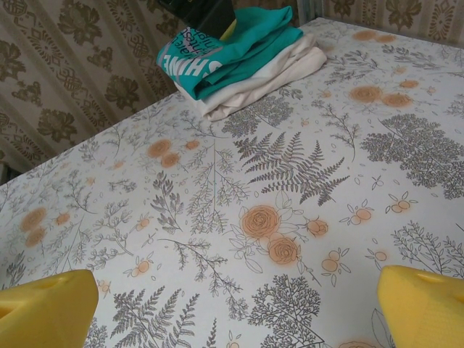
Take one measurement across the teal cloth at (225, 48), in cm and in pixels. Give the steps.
Actual span ≈ 19.7 cm
Endpoints: (168, 75), (291, 19)
Apparent span = √((291 − 168)² + (75 − 19)²) = 135 px
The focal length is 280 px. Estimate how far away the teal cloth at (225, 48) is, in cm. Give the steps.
Distance from the camera = focal length × actual span ÷ apparent span = 280 × 19.7 ÷ 135 = 40.9 cm
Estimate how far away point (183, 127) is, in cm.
45.2
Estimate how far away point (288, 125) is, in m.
0.383
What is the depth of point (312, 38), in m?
0.441
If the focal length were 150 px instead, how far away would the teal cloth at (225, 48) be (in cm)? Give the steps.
Distance from the camera = focal length × actual span ÷ apparent span = 150 × 19.7 ÷ 135 = 21.9 cm
